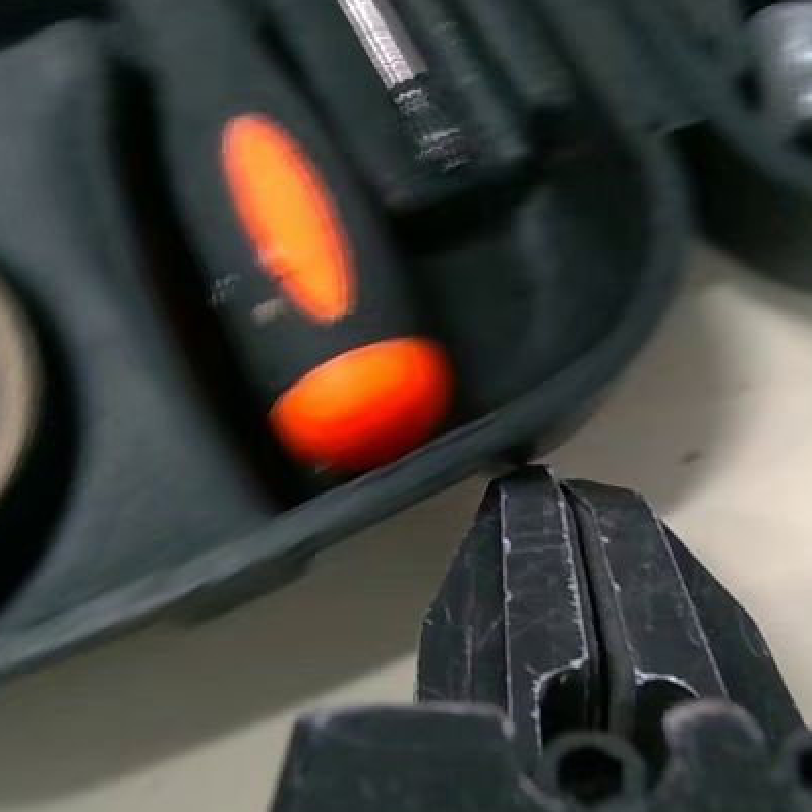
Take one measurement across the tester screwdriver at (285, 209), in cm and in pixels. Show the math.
Real size ≈ 2.4 cm
Edges: (194, 252), (355, 178)
Size in pixels = √((355 - 194)² + (252 - 178)²) = 177 px
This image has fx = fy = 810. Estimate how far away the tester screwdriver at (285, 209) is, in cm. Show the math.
Distance = focal length · real size / size in pixels = 810 · 2.4 / 177 = 11.0 cm
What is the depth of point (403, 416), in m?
0.099
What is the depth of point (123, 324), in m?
0.099
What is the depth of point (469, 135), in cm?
11.6
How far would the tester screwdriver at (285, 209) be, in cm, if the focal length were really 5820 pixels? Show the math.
Distance = focal length · real size / size in pixels = 5820 · 2.4 / 177 = 78.9 cm
